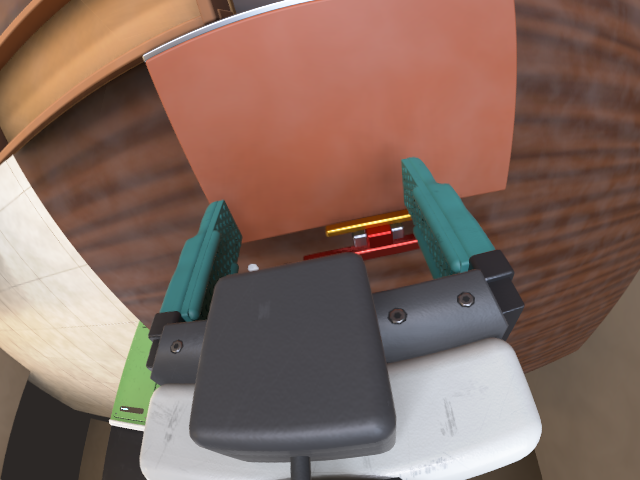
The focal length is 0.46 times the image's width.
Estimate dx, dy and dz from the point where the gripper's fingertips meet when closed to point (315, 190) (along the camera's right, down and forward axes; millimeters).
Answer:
(-1, -9, 27)

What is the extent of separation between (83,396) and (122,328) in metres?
3.576

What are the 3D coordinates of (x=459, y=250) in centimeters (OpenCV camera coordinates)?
(4.6, 0.3, 9.1)

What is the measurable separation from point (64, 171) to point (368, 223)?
0.302 m

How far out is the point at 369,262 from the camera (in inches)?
12.76

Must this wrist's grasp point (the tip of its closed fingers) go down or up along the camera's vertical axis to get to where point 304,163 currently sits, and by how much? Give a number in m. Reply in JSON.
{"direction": "up", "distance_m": 0.024}

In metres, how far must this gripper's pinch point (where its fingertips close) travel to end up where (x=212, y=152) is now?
0.068

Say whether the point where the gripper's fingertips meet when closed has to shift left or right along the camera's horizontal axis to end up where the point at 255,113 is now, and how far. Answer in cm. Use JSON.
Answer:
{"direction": "left", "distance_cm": 3.3}

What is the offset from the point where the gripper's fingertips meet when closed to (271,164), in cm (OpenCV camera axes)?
(-2.6, -2.3, 1.3)

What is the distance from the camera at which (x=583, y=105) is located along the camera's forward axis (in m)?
0.198

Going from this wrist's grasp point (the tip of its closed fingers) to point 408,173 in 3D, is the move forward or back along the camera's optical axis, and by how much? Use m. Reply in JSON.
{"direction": "back", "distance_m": 0.023}

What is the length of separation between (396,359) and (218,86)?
14.9 centimetres

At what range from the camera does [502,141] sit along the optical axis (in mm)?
163

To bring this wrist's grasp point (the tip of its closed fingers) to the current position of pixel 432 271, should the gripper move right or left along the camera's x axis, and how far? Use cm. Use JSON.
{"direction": "right", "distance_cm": 4.9}

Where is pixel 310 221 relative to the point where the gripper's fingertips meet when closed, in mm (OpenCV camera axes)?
(-4, 9, 43)

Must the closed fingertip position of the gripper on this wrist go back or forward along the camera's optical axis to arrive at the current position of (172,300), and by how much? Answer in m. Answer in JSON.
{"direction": "back", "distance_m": 0.055}

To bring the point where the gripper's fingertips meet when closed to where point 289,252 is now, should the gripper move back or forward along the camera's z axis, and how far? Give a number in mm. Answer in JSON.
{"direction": "forward", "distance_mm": 151}

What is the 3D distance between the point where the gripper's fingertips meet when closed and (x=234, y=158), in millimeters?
56

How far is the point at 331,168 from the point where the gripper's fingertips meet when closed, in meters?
0.029

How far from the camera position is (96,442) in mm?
4288
